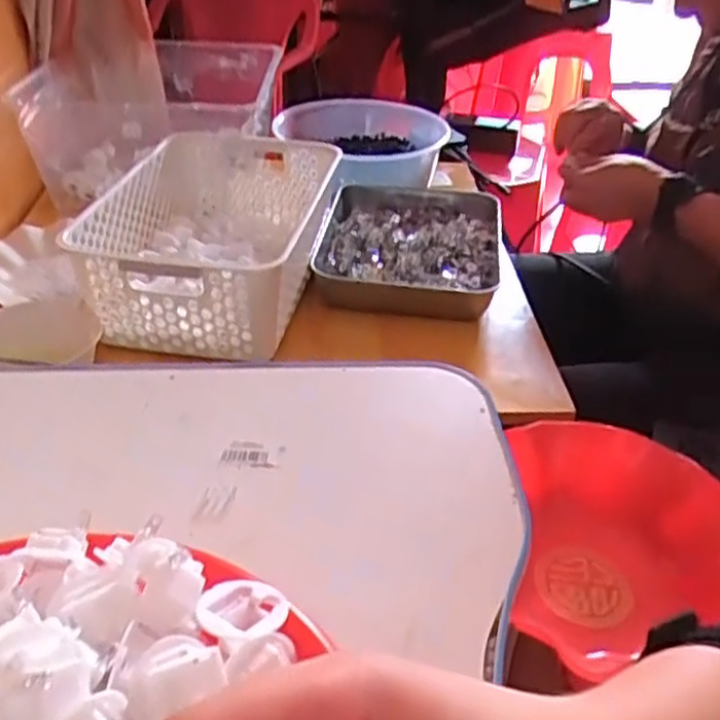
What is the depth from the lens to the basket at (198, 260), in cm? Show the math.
Edges: (58, 242), (314, 242)
True span across the line of sight ~ 27.3 cm
Span in pixels = 314 - 58 = 256 px
Focal length ~ 760 px
Distance from the camera = focal length * true span / span in pixels = 760 * 27.3 / 256 = 81.0 cm
